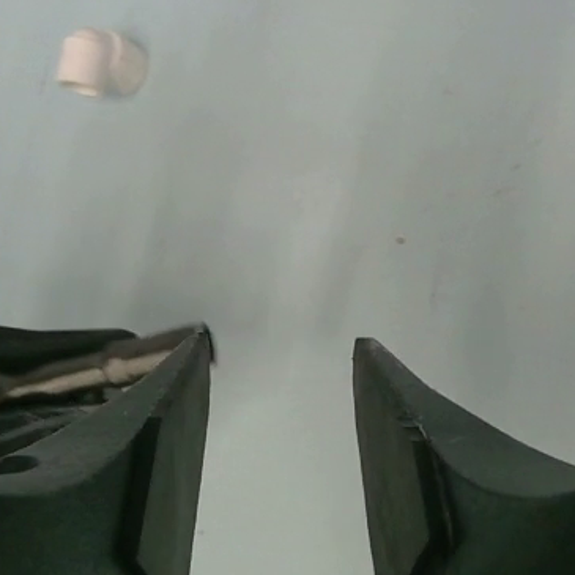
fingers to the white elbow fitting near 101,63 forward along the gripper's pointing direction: 12 inches.
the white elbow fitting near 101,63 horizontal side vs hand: Left.
